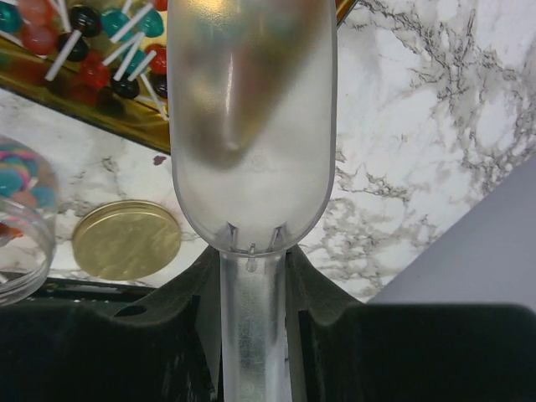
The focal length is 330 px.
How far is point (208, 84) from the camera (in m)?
0.102
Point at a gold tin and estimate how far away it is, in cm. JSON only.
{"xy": [126, 240], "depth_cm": 26.5}
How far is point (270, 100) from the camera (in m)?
0.103
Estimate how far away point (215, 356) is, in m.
0.099
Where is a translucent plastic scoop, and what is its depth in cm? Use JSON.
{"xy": [252, 63], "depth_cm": 9.9}
